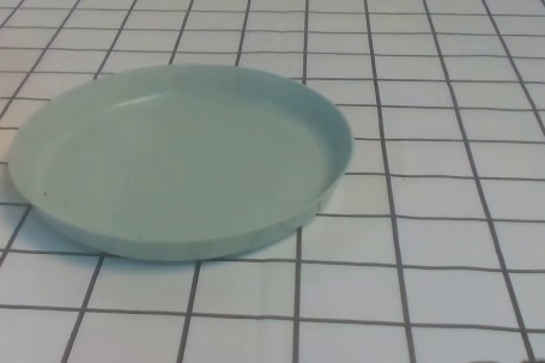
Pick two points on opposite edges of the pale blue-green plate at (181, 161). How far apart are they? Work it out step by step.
Physical size ≈ 18.6 cm
Edges: (10, 162), (346, 162)
Size in the image = 346 − 10 = 336 px
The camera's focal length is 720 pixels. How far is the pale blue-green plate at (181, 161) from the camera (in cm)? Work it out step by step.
Depth = focal length × physical size / size in the image = 720 × 18.6 / 336 = 39.9 cm
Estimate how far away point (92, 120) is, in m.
0.456
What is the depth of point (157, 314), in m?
0.334
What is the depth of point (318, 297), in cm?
34.2
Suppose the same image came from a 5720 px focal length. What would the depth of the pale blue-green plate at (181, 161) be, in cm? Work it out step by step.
Depth = focal length × physical size / size in the image = 5720 × 18.6 / 336 = 316.6 cm
